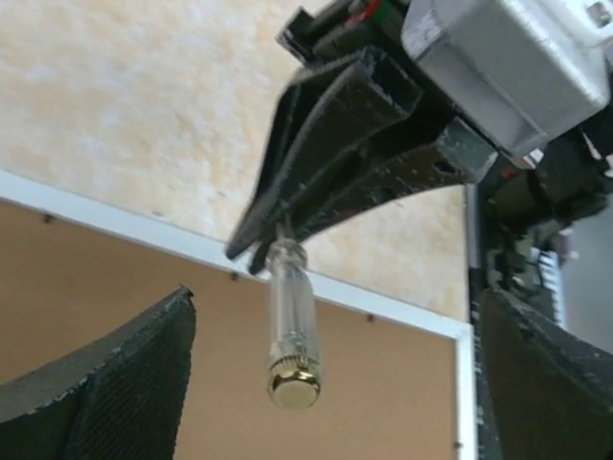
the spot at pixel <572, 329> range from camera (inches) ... 23.9
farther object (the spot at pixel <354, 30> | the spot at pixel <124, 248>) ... spot at pixel <124, 248>
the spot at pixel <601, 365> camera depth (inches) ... 3.9
